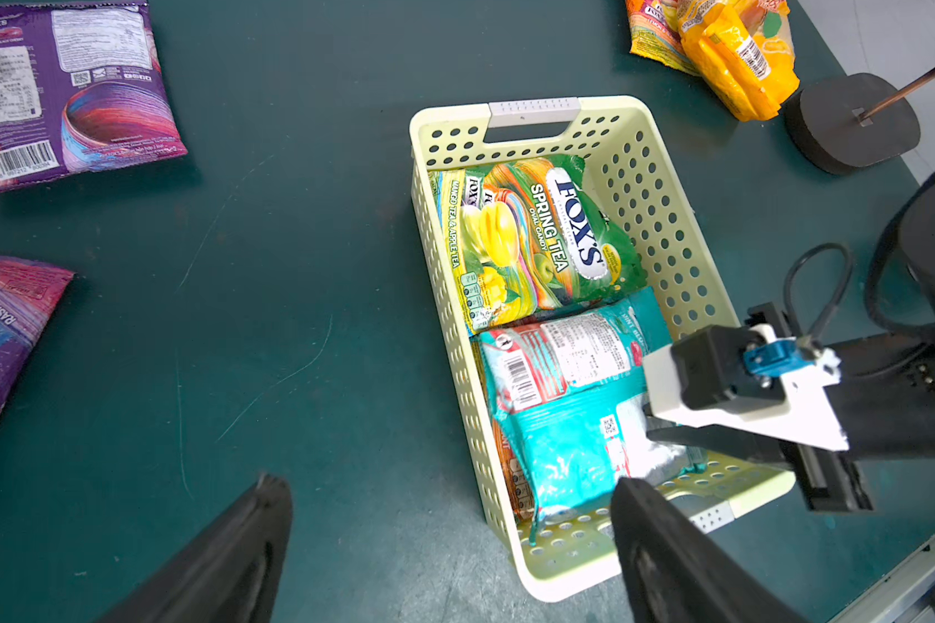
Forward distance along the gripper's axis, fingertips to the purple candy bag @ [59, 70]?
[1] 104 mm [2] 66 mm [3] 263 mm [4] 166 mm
[3]
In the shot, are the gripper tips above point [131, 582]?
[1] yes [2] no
[1]
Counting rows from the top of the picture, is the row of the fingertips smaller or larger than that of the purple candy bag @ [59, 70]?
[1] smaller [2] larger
[2]
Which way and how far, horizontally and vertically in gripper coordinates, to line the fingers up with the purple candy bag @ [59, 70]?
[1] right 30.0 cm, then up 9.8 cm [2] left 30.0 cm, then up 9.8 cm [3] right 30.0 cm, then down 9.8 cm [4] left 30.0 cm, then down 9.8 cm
[2]
